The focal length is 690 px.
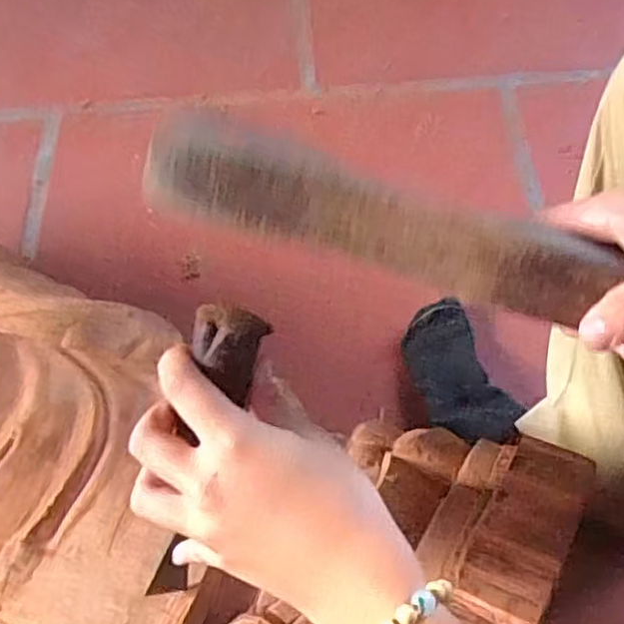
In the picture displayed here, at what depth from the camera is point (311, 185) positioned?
26.1 centimetres

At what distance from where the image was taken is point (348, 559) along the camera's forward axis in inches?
9.32

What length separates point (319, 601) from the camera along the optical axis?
23.9 centimetres

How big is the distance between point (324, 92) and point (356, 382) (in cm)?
36.9

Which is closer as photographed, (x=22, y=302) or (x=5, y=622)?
(x=5, y=622)

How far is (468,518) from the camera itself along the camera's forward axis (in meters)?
0.329

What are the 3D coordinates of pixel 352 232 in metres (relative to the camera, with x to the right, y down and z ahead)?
(0.017, -0.031, 0.267)

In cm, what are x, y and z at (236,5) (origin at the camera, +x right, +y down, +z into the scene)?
(-10.0, -42.3, 98.7)

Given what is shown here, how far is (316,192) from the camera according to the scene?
26.2cm

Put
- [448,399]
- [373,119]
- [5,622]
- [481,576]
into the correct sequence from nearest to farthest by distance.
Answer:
[481,576] → [5,622] → [448,399] → [373,119]

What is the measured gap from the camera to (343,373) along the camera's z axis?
1.969 feet

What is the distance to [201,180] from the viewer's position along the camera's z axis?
260mm

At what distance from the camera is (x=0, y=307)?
0.489 meters

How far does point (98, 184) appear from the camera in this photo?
0.792 metres

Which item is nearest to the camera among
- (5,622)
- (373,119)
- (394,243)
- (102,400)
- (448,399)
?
(394,243)

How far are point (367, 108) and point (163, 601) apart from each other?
0.596m

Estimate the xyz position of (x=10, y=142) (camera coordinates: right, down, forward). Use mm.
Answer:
(-327, -186, 809)

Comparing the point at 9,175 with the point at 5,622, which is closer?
the point at 5,622

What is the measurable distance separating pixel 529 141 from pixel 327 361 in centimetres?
33.9

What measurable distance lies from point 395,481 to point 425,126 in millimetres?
509

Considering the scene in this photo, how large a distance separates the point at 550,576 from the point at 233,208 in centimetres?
21.8

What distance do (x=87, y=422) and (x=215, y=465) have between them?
0.182m

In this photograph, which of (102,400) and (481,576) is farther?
(102,400)
